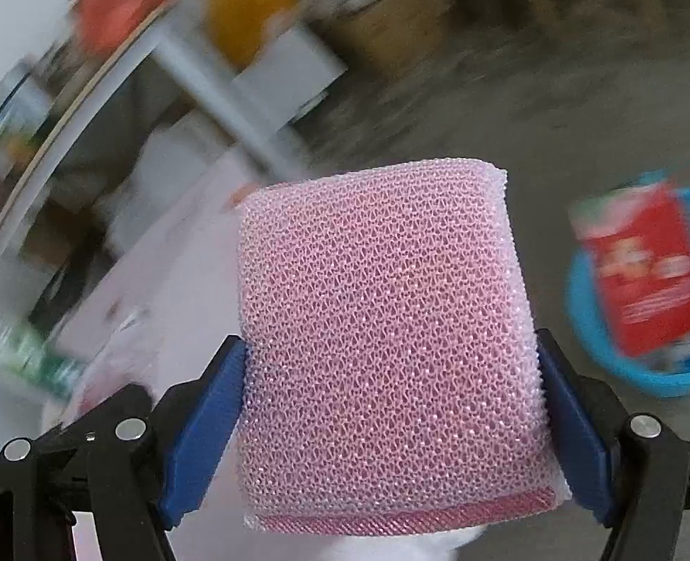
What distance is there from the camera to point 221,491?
274 mm

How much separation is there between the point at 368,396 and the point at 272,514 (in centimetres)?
4.2

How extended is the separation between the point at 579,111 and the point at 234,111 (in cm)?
77.9

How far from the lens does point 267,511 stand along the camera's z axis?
3.97 inches

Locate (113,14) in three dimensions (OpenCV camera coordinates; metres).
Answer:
(-0.565, -0.595, 0.775)

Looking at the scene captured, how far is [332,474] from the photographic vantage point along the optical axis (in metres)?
0.098

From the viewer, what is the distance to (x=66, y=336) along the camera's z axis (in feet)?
2.459

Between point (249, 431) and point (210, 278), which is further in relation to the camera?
point (210, 278)

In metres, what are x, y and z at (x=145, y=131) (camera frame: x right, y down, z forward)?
(-0.860, -0.602, 1.632)

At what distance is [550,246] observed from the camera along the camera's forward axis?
0.748 meters

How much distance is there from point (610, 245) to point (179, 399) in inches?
20.45

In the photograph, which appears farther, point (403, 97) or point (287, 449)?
point (403, 97)

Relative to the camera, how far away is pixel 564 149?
827mm

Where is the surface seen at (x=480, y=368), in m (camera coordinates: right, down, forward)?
(0.030, 0.021, 0.095)

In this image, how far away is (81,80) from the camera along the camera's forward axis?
698 millimetres

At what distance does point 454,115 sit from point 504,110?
0.161m

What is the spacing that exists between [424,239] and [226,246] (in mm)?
381

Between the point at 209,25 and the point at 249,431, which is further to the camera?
the point at 209,25

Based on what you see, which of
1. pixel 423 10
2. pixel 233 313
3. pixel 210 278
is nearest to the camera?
pixel 233 313

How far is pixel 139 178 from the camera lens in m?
1.347

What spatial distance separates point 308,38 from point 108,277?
1.276 m

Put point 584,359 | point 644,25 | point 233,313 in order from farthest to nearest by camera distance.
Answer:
point 644,25, point 584,359, point 233,313

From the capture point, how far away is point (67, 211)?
1732 millimetres
